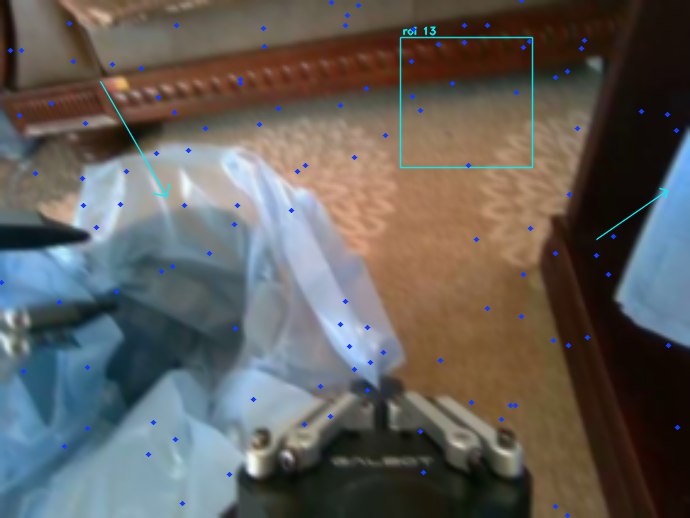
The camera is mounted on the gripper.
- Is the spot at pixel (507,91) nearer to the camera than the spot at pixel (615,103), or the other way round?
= spot at pixel (615,103)
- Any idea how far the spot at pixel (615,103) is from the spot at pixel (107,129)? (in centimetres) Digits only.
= 104.5
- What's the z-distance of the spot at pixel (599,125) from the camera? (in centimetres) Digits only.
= 39.9
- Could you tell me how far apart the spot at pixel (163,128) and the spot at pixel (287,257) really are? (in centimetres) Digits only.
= 94.2
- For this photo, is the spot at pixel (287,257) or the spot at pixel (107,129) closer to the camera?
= spot at pixel (287,257)
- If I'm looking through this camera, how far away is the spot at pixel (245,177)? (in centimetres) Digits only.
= 27.2
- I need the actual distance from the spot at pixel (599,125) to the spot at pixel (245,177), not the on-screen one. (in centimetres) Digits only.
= 38.5
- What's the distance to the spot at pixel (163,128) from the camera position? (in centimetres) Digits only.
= 100.0
